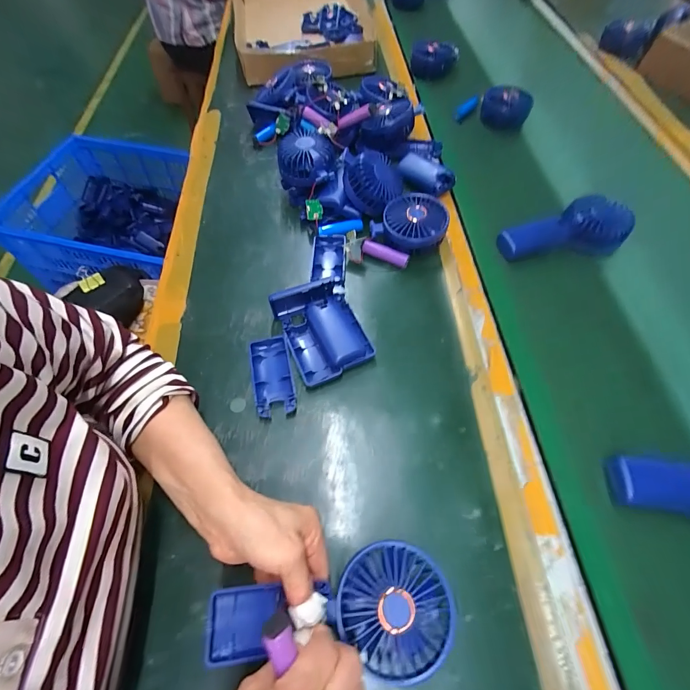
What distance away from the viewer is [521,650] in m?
0.294

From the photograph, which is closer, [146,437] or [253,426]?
[146,437]

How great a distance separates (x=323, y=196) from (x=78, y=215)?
1.263 meters

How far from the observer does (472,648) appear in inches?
11.55

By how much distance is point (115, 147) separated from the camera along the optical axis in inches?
48.13

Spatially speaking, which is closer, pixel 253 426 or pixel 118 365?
pixel 118 365

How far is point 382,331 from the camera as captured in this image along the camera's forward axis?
17.89 inches

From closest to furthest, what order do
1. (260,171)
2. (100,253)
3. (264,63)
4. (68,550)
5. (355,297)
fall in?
(68,550), (355,297), (260,171), (264,63), (100,253)

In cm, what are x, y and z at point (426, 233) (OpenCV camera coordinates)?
(10.7, -14.7, 46.8)

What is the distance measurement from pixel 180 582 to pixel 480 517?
273mm

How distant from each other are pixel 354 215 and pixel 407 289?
0.139 meters

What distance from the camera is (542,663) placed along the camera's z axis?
11.44 inches

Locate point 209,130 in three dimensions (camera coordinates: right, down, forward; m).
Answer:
(-0.261, -0.411, 0.663)

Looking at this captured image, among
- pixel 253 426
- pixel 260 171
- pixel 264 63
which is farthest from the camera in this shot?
pixel 264 63

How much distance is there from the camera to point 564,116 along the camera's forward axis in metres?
0.900

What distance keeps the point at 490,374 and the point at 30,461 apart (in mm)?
402

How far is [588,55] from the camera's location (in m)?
0.873

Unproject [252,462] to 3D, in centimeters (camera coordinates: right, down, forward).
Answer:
(-9.6, 12.0, 36.6)

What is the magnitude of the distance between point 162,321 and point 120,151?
1.185m

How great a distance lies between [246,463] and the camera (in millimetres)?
365

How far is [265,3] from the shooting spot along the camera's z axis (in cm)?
104.5

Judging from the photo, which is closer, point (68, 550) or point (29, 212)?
point (68, 550)

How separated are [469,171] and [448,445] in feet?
2.059
